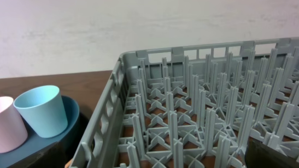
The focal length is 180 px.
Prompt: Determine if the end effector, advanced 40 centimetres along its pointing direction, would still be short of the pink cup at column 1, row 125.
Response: No.

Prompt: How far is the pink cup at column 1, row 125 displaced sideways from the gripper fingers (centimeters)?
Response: Left 25 centimetres.

